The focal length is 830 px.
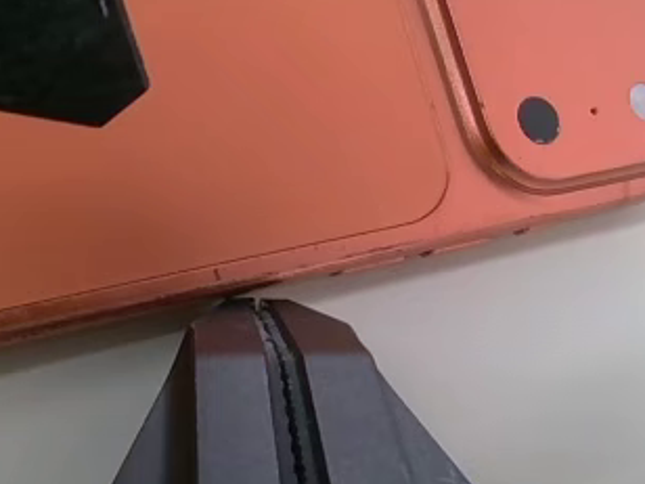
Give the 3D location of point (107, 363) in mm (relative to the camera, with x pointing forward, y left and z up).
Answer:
(92, 24, -14)

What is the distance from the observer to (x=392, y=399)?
0.07 m

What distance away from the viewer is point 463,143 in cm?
11.3

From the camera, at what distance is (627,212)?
0.444ft

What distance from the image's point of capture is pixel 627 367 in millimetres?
129

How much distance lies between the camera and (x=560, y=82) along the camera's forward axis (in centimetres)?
12.0

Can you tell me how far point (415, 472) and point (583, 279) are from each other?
68 millimetres

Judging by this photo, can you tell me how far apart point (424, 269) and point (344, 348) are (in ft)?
0.13

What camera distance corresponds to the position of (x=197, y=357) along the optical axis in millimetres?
73

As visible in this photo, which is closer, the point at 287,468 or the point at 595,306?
the point at 287,468

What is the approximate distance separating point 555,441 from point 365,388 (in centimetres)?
5.7

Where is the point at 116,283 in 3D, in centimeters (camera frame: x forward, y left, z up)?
(8.6, 2.2, -0.4)

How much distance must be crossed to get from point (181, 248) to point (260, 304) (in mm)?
11

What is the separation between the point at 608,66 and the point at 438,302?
0.04 meters

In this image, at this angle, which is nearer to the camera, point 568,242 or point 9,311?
point 9,311

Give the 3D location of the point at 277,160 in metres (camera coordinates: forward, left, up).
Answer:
(0.100, 0.006, 0.010)

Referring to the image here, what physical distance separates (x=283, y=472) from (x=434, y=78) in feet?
0.21

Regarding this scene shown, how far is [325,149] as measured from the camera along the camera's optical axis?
103mm

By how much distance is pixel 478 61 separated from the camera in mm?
115

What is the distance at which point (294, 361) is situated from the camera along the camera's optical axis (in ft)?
0.25

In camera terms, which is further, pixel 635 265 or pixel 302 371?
pixel 635 265
